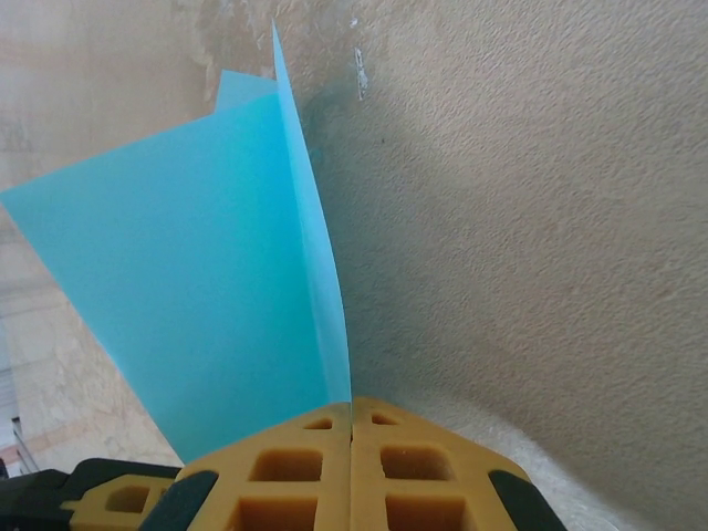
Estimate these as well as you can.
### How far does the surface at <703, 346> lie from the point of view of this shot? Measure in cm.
It's roughly 7.0 centimetres from the lens.

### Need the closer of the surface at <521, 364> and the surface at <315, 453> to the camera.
The surface at <315, 453>, it seems.

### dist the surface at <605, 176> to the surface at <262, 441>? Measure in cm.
I'd say 7.4 centimetres.

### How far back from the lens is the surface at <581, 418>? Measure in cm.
I'd estimate 8.4 centimetres.

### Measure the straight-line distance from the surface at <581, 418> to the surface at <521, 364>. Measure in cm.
Estimated: 1.5 centimetres.

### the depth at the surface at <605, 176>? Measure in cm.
7.5 centimetres or so.

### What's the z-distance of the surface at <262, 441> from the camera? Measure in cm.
Roughly 7.2 centimetres.

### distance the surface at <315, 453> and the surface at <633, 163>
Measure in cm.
7.1 centimetres or so.

